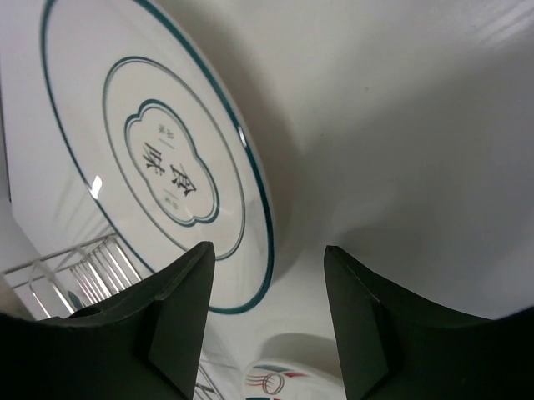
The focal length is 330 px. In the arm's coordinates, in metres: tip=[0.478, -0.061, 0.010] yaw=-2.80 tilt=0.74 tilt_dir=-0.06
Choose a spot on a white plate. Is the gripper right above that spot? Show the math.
White plate: at (159, 167)
Where the gripper would land: (293, 230)
Offset right in the picture ~ -0.108 m
Offset up in the picture ~ 0.001 m
Picture right, in the arm's axes = (cos(yaw), sin(yaw)) = (cos(-2.80), sin(-2.80)) = (-0.942, -0.335)
Picture up, in the arm's axes = (-sin(yaw), cos(yaw)) = (0.335, -0.942)
Move = offset right * picture right + offset up * picture up = -0.108 * (-0.942, -0.335) + 0.001 * (0.335, -0.942) = (0.102, 0.035) m
Goal = tip + move = (0.478, -0.061) + (0.102, 0.035) = (0.580, -0.026) m
Length of the move = sqrt(0.102**2 + 0.035**2) = 0.108 m
Lined up (within 0.02 m)? 0.108 >= 0.02, so no
